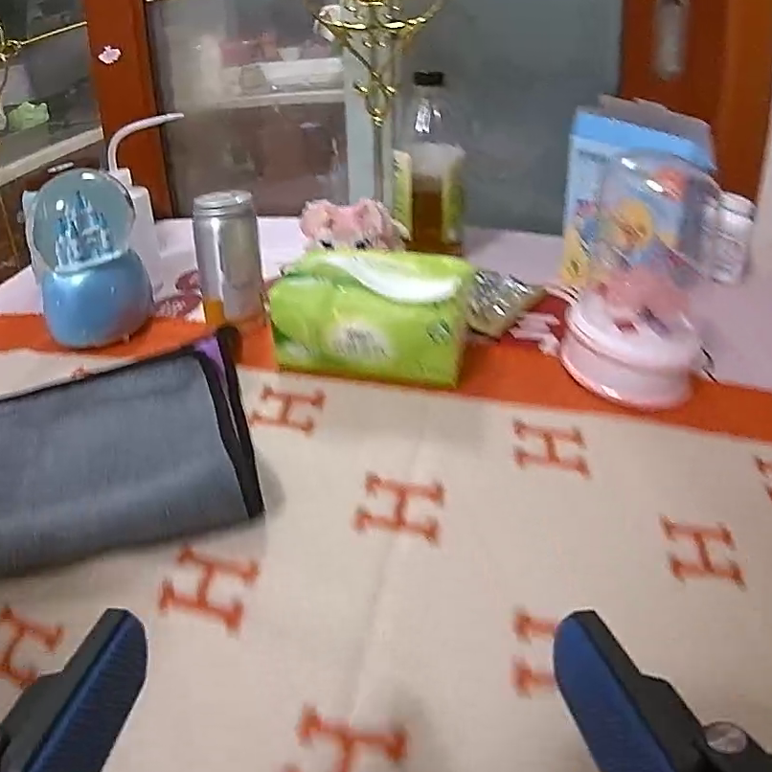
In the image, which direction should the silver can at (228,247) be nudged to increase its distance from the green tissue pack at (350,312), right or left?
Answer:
left
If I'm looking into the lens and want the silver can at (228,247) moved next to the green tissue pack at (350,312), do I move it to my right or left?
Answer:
left
